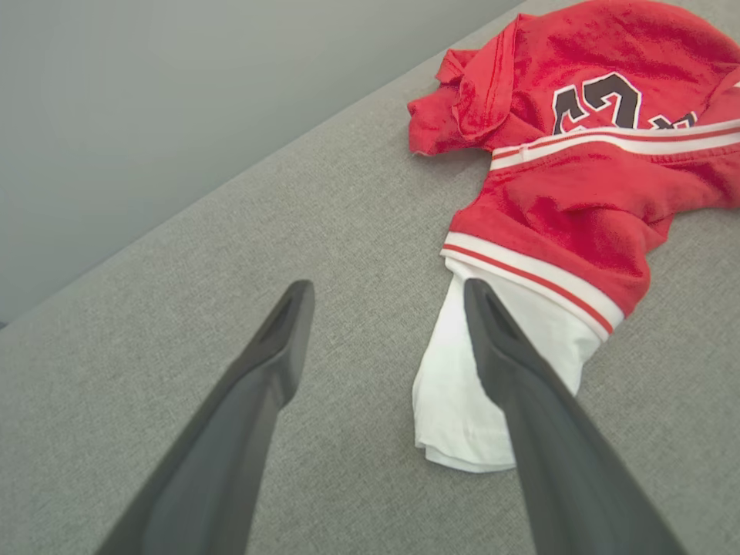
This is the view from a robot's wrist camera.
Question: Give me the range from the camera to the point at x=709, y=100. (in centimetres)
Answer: The depth is 25.9 cm.

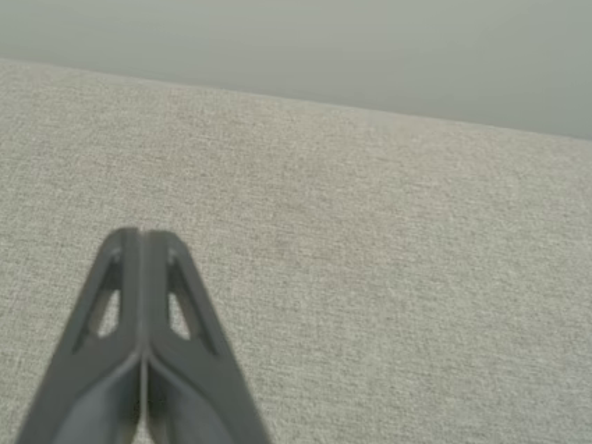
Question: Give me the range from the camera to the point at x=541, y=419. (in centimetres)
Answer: The depth is 29.1 cm.

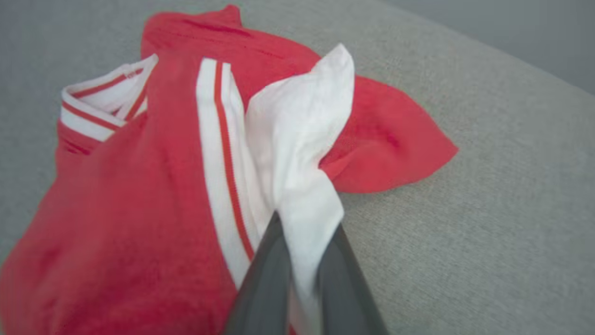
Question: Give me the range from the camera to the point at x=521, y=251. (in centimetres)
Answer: The depth is 14.9 cm.

